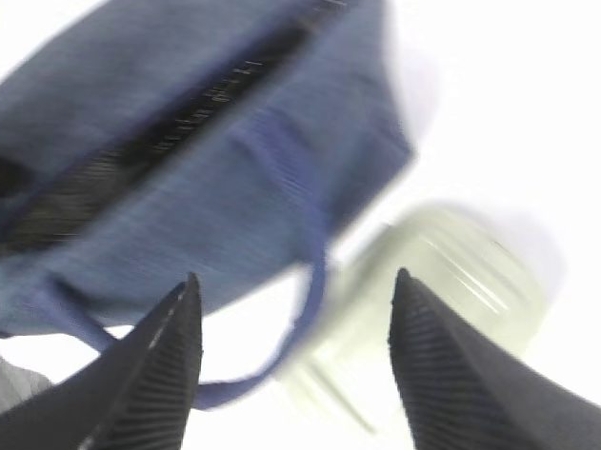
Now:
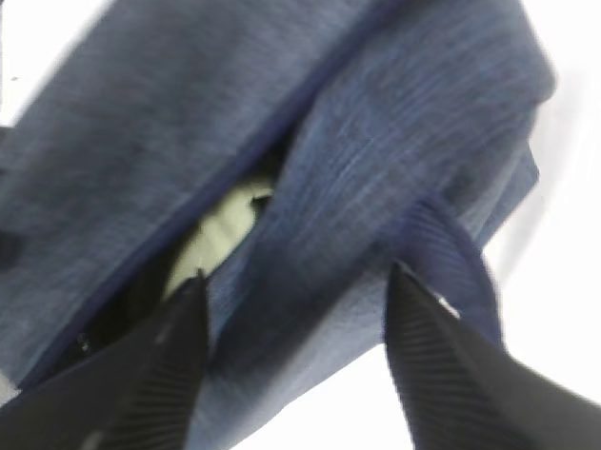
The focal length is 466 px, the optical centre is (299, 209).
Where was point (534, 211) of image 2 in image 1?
[578, 345]
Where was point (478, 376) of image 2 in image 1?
on the gripper
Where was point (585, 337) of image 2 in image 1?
out of view
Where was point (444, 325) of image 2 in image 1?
on the gripper
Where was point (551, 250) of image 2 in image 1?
[589, 389]
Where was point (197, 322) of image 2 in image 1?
on the gripper
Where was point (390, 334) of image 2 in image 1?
on the gripper
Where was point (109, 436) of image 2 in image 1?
on the gripper
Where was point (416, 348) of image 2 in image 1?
on the gripper
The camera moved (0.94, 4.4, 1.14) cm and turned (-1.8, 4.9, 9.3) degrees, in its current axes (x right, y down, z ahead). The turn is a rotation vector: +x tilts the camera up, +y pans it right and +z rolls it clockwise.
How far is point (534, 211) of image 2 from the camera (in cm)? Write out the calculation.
Match in image 1: (578, 345)
Lens distortion: small
With the camera's turn undone = (578, 345) rotated by (1.8, -4.9, -9.3) degrees = (541, 282)
Shift in y = 282 - 211 = 71 px
Pixels from centre = 282 - 209 = 73 px
Depth = (focal length * move down - pixels from centre * move ahead) / shift = (466 * 4.4 - 73 * 1.14) / 71 = (2050.4 - 83.22) / 71 = 1967.18 / 71 = 27.7 cm
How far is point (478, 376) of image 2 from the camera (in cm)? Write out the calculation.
Match in image 1: it moves with the camera, so can't triangulate
Depth by eye: about 7.4 cm
